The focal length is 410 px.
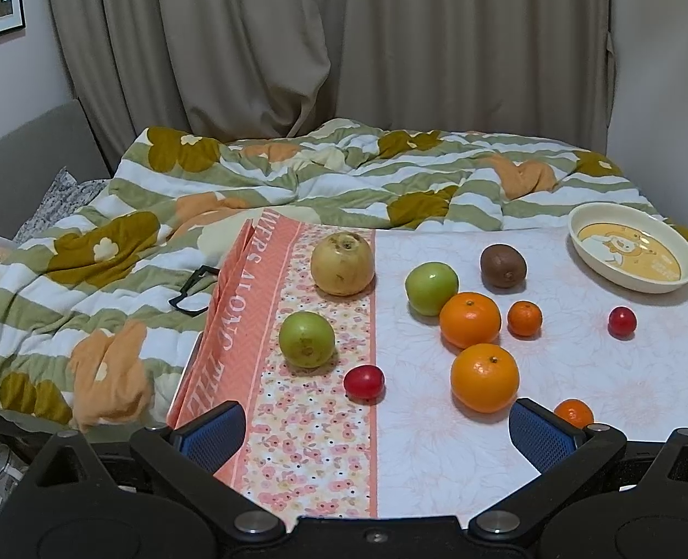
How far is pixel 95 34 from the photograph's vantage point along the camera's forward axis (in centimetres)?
119.6

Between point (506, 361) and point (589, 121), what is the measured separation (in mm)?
1540

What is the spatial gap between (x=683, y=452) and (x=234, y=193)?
109.0 cm

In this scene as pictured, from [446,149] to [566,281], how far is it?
918 mm

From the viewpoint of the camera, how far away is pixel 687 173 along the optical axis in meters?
0.88

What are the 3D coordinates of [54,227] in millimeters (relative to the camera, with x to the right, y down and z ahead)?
(-790, -155, 912)

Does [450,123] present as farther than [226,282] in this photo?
Yes

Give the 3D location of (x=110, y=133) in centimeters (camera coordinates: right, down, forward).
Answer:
(-98.3, -62.2, 144.8)

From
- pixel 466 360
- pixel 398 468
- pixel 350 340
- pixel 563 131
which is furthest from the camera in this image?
pixel 563 131

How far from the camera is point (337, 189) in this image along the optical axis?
3.462 feet

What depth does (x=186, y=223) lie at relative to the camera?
3.212 ft

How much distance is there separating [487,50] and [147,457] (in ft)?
5.41

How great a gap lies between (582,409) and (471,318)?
0.426 ft

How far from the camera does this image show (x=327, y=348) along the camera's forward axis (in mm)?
365

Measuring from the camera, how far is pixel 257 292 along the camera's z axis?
48.1 centimetres

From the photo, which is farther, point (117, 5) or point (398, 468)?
point (117, 5)

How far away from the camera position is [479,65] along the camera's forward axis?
53.33 inches

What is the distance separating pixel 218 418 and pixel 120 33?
67.22 inches

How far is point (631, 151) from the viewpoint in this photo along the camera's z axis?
3.857 ft

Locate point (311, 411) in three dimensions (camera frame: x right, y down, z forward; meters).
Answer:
(-0.030, 0.113, 0.342)

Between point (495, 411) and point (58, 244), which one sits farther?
point (58, 244)

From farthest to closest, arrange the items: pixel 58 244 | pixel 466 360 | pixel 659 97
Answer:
1. pixel 659 97
2. pixel 58 244
3. pixel 466 360

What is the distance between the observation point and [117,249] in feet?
3.07
